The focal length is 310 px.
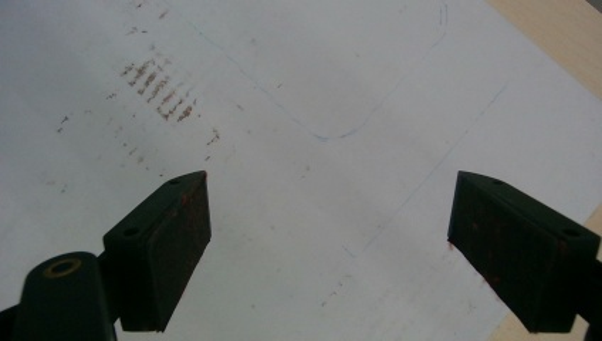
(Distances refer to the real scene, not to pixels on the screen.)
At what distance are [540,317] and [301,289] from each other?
205 millimetres

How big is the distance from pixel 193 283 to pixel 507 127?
304mm

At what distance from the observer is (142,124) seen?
0.875 feet

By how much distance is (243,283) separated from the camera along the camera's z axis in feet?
0.837

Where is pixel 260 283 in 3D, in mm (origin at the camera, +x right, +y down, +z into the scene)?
(-33, 94, 255)

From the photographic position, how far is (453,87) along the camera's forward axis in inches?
10.91

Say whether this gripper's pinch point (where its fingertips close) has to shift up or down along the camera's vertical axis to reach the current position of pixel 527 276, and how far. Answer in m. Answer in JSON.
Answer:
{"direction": "down", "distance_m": 0.018}

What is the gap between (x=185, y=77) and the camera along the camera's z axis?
272 millimetres

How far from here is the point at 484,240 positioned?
0.083 metres

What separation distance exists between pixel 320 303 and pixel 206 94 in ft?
0.665

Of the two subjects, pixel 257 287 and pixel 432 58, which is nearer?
pixel 257 287

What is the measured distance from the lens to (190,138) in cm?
26.6

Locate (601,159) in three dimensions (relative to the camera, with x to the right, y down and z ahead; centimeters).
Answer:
(26.7, -0.9, 27.3)

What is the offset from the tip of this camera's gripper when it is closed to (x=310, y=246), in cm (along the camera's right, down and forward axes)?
(-0.1, 5.7, 14.7)

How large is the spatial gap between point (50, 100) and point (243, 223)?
0.200 metres

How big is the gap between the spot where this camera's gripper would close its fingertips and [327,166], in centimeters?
15.5

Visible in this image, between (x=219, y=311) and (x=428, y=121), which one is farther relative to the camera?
(x=428, y=121)

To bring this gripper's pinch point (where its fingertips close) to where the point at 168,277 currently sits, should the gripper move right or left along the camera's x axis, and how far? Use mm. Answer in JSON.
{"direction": "left", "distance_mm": 40}

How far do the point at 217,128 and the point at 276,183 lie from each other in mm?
70

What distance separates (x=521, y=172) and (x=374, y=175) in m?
0.131

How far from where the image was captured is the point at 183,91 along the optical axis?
27.1 cm

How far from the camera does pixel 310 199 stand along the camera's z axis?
0.865 feet

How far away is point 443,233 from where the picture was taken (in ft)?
0.864

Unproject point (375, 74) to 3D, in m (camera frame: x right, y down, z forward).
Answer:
(0.067, -0.086, 0.276)
